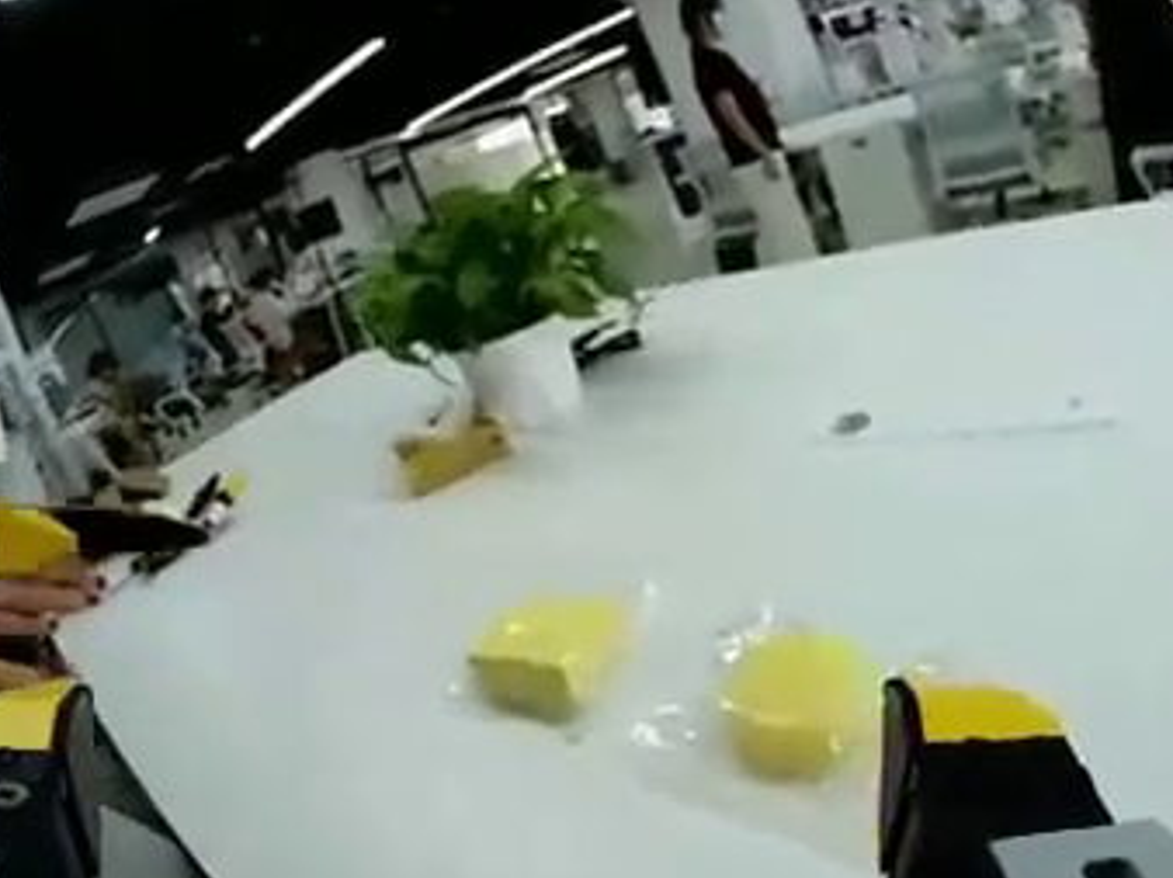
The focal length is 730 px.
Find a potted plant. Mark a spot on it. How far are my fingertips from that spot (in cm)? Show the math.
Where the fingertips would meet: pixel (549, 671), depth ≈ 12.8 cm
Potted plant: pixel (477, 289), depth ≈ 82.3 cm
Forward = object depth - fingertip depth = 82.3 - 12.8 = 69.5 cm
Right of the fingertips ≈ -2.4 cm
Down from the fingertips ≈ -14.9 cm
Distance = √(forward² + right² + down²) = √(69.5² + (-2.4)² + (-14.9)²) = 71.1 cm
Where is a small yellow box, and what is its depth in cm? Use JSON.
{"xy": [539, 664], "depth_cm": 42.7}
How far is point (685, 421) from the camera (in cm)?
78.0
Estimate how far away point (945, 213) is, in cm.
280.2
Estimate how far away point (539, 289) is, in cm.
87.6
